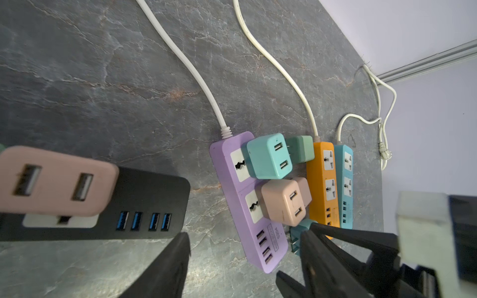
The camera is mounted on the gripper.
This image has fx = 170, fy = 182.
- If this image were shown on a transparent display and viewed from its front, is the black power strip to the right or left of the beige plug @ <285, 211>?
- left
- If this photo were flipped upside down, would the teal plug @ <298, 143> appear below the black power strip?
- yes
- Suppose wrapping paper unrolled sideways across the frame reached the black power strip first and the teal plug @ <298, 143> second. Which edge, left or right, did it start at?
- left
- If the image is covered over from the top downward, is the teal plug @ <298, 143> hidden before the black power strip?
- yes
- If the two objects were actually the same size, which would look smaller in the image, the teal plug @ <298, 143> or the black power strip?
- the teal plug
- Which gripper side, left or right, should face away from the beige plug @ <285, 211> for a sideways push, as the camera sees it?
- left
